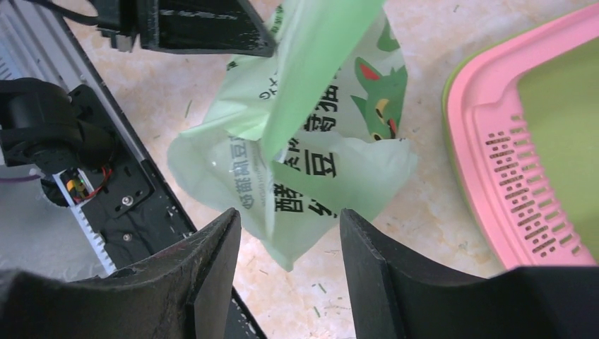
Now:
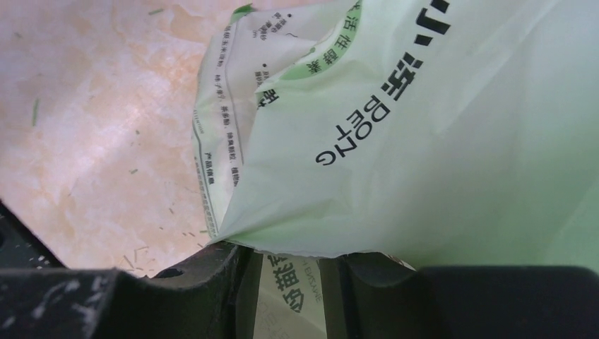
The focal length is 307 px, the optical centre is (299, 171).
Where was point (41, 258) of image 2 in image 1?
[173, 207]
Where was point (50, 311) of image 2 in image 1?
on the gripper
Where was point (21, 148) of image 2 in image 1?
[174, 131]
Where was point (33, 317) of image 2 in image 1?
on the gripper
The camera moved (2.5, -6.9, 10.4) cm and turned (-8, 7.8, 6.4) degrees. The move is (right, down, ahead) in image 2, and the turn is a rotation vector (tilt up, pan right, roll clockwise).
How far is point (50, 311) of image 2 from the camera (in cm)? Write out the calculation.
Same point in image 1: it moves with the camera, so can't triangulate
Depth by eye ≈ 3.1 cm
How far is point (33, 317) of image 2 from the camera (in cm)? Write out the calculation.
Same point in image 1: it moves with the camera, so can't triangulate
Depth by eye ≈ 3.1 cm
